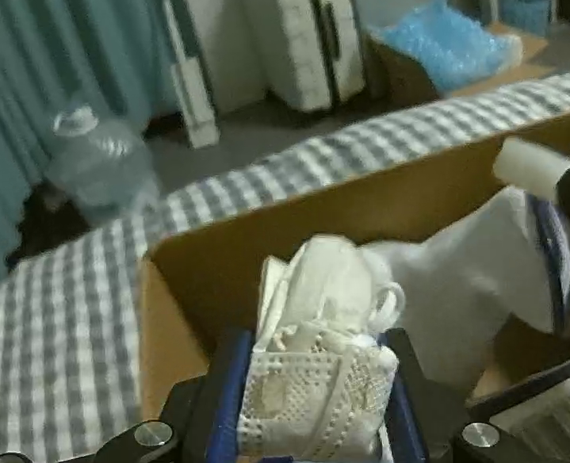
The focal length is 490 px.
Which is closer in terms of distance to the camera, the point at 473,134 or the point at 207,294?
the point at 207,294

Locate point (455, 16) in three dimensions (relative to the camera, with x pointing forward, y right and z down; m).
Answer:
(1.355, 0.527, -0.671)

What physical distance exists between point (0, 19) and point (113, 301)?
1819mm

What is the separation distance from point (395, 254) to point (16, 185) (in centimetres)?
192.6

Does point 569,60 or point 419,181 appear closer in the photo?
point 419,181

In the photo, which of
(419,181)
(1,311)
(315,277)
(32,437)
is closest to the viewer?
(315,277)

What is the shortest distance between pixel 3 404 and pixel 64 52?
183.3 centimetres

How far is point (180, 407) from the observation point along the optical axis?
3.77 inches

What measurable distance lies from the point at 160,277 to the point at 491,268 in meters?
0.126

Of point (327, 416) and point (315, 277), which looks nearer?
point (327, 416)

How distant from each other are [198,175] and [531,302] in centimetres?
165.6

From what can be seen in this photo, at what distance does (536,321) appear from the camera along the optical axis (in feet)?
0.482

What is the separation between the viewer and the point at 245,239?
0.196m

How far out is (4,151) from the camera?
5.617 ft

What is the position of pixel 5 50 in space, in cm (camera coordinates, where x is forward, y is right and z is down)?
(161.8, -111.6, -70.5)

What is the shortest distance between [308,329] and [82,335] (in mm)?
239

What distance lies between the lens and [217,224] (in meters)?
0.188

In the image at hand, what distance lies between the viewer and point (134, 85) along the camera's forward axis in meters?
1.925

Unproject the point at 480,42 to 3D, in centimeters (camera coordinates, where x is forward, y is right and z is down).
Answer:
(131.5, 58.5, -57.0)

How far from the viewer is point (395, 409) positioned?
3.68 inches

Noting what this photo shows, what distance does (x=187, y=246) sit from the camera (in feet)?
0.628

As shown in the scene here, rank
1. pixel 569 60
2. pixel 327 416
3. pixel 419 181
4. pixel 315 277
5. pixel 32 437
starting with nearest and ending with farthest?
pixel 327 416 → pixel 315 277 → pixel 419 181 → pixel 32 437 → pixel 569 60

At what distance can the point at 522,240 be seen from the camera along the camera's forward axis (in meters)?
0.151
